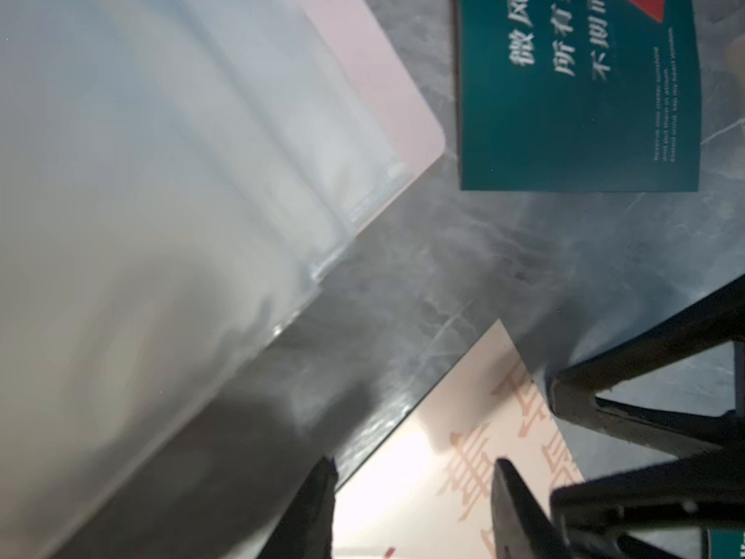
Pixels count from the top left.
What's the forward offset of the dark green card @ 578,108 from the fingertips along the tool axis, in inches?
About 3.9 inches.

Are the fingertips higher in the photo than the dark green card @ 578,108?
No.

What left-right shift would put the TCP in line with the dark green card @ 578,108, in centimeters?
6.1 centimeters to the right.

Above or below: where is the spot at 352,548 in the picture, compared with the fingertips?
Below.

